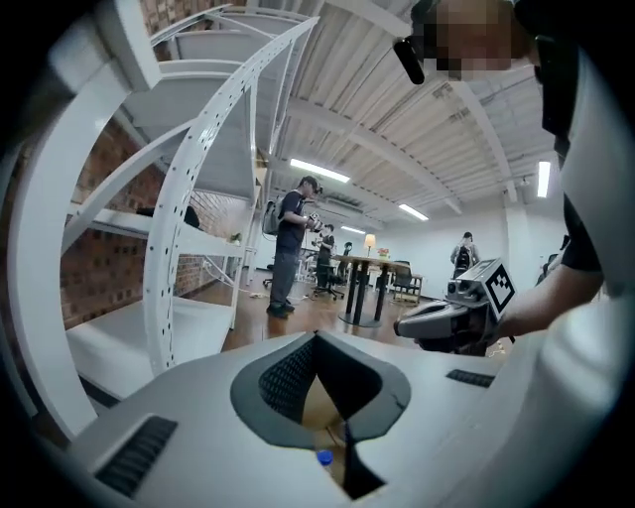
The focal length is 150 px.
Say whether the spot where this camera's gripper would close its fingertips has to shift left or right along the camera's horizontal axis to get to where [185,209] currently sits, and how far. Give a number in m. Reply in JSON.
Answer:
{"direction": "left", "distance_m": 0.220}

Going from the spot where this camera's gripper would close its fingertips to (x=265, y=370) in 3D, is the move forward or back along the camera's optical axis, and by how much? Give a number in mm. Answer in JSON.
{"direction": "back", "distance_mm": 55}

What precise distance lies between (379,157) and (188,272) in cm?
372.6

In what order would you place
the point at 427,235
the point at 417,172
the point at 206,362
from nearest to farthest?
the point at 206,362
the point at 417,172
the point at 427,235

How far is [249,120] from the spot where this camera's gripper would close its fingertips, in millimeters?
565

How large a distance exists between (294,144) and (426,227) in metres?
4.688

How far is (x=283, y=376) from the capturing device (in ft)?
0.216

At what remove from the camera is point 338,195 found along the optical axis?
4.585m

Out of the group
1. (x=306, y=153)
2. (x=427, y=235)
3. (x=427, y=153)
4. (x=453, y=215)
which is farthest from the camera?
(x=427, y=235)

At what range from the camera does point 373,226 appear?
5196mm

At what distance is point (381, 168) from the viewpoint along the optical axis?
3.041 m

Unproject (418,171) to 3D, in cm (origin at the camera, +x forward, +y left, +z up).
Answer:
(253.9, -205.2, 166.5)

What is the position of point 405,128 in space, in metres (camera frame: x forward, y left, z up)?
(1.878, -1.452, 2.070)

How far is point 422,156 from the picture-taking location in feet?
7.694

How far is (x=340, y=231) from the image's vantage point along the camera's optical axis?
16.492 ft

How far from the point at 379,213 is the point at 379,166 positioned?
7.006 feet

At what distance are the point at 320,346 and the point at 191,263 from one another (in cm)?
183.5

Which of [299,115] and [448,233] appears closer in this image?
[299,115]

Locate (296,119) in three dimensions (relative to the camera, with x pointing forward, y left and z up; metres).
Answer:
(2.132, 0.397, 2.347)

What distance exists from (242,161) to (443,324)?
0.833 meters

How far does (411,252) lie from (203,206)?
5.597 meters

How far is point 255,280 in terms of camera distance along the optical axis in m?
3.499

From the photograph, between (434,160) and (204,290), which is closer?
(204,290)

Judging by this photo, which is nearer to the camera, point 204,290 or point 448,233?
point 204,290

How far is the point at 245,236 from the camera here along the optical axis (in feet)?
3.467

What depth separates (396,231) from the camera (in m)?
5.317

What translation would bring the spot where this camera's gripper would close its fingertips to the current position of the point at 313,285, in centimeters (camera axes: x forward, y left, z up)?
(396.1, 16.1, -87.4)
